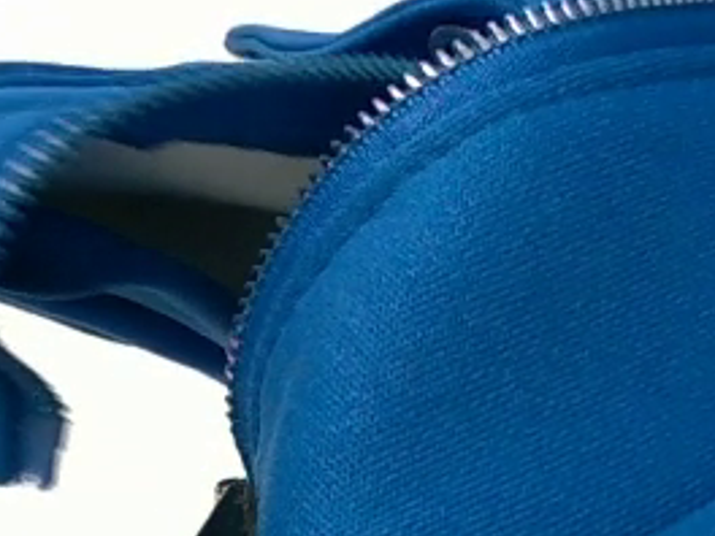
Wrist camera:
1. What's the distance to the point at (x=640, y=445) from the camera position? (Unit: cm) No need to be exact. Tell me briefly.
Seen from the camera, the point at (x=640, y=445) lies at a depth of 11 cm.
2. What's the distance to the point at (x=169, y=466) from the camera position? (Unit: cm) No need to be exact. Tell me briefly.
Seen from the camera, the point at (x=169, y=466) lies at a depth of 45 cm.
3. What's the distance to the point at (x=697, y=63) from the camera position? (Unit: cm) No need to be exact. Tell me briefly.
Seen from the camera, the point at (x=697, y=63) lies at a depth of 13 cm.
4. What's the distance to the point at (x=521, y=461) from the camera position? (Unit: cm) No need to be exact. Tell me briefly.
Seen from the camera, the point at (x=521, y=461) lies at a depth of 11 cm.
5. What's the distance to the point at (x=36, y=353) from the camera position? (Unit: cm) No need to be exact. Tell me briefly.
Seen from the camera, the point at (x=36, y=353) lies at a depth of 53 cm.
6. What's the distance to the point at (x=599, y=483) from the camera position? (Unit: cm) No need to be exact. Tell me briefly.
Seen from the camera, the point at (x=599, y=483) lies at a depth of 11 cm.
